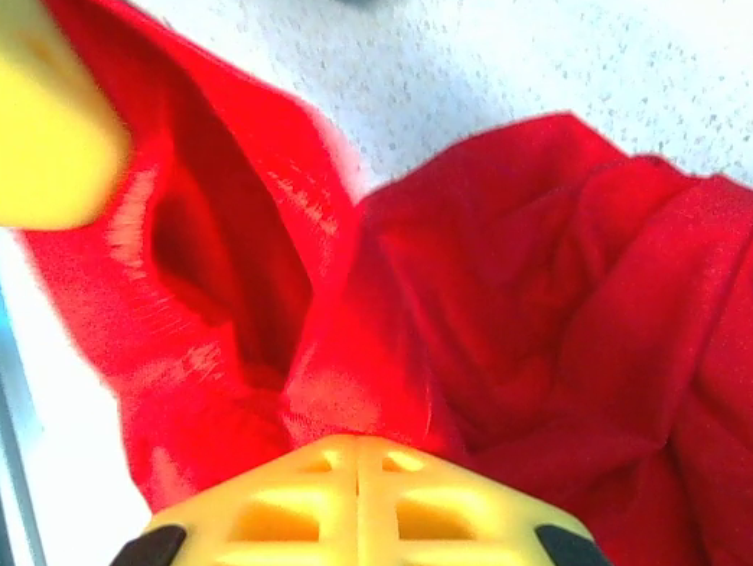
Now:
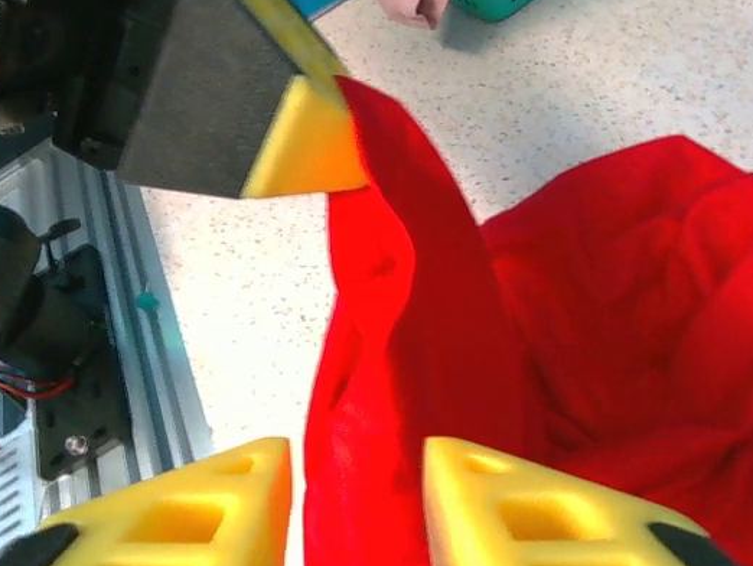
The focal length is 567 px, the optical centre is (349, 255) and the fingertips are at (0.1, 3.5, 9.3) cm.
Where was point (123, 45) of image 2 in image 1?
out of view
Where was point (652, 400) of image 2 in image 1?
[540, 390]
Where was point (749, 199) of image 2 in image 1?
[639, 183]
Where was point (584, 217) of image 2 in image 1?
[476, 192]
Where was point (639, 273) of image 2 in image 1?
[530, 255]
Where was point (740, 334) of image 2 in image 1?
[631, 323]
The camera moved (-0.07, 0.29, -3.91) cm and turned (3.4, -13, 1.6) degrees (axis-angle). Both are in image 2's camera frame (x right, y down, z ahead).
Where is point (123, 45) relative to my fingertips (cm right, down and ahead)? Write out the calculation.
In image 1: out of view, so can't triangulate
Estimated depth ~ 13.5 cm
Right of the camera = (x - centre x) * depth / focal length = (123 - 349) * 13.5 / 567 = -5.4 cm
Down from the camera = (y - centre y) * depth / focal length = (45 - 255) * 13.5 / 567 = -5.0 cm
Offset = (right, down, depth) - fingertips = (-5.4, -5.0, 13.5) - (0.1, 3.5, 9.3) = (-5.5, -8.5, 4.2) cm
If I closed now, would that point be between the fingertips? no
